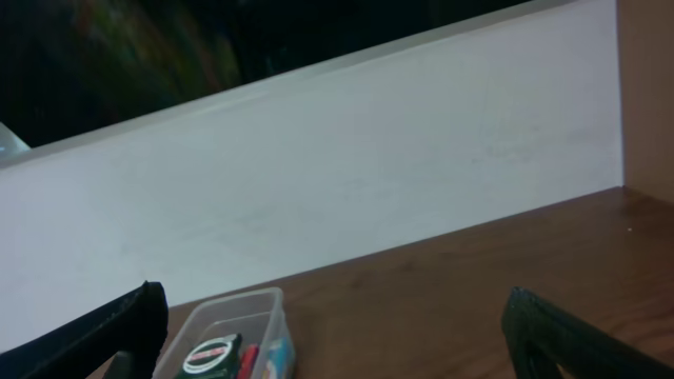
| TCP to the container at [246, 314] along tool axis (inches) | 11.1 |
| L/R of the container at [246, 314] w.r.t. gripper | left |
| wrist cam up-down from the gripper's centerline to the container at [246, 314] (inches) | down 11.0 |
